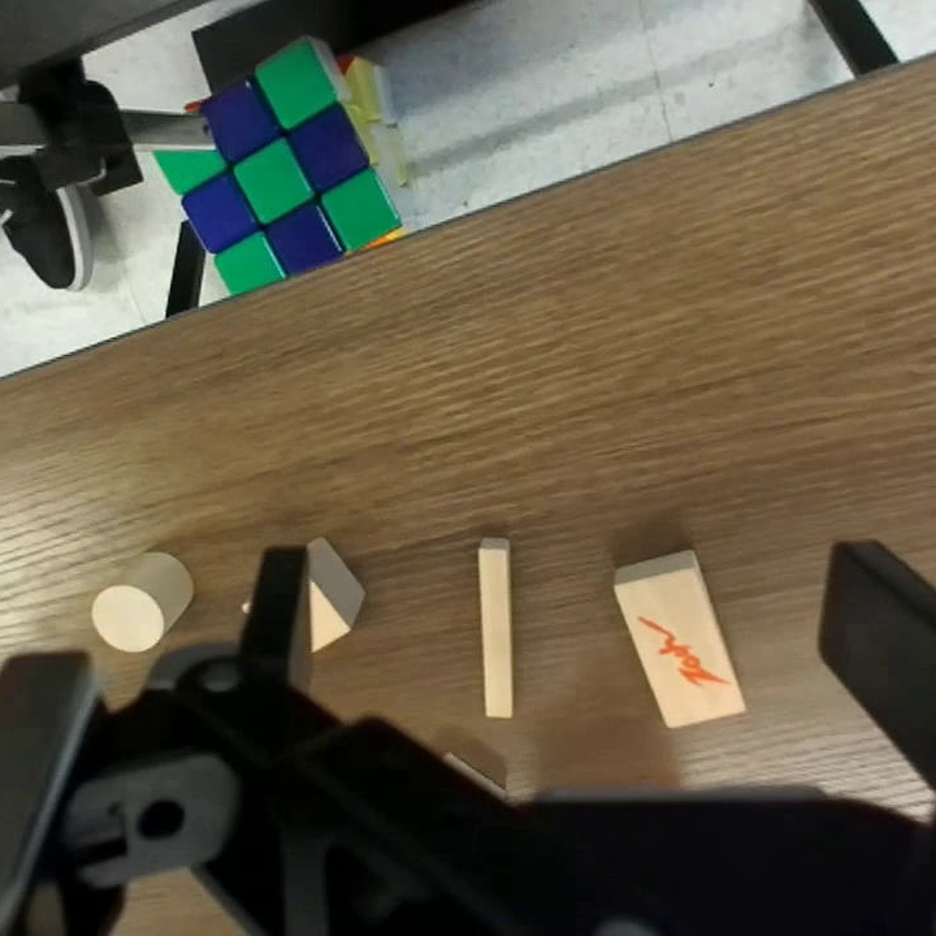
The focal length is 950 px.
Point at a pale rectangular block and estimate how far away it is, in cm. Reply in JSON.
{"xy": [661, 589], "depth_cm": 32.7}
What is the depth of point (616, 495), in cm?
33.6
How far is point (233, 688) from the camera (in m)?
0.11
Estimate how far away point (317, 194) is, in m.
0.85
